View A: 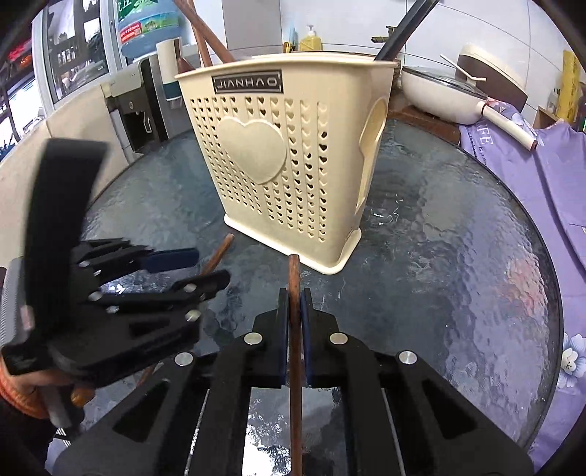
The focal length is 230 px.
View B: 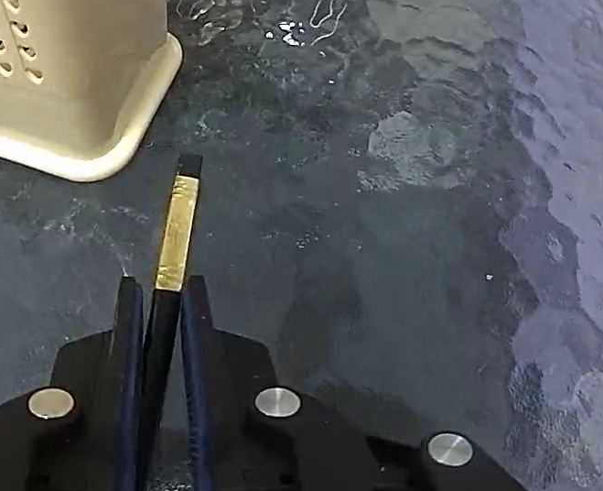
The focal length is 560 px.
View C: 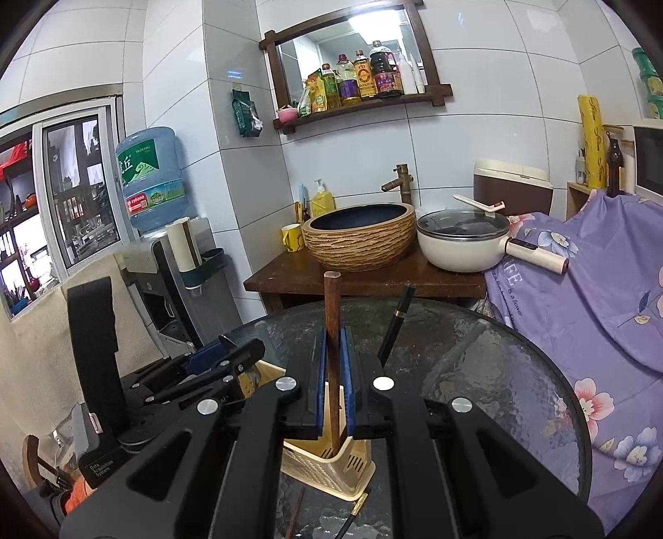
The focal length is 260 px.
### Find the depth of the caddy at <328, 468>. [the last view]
The camera is 149 mm from the caddy at <328, 468>.

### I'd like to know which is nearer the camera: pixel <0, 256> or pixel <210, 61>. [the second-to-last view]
Pixel <0, 256> sits closer.

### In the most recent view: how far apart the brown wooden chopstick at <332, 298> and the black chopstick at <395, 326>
roughly 77 mm

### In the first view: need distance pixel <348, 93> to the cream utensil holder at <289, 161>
Roughly 55 mm.

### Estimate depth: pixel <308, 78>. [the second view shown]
I'd say 179 mm.

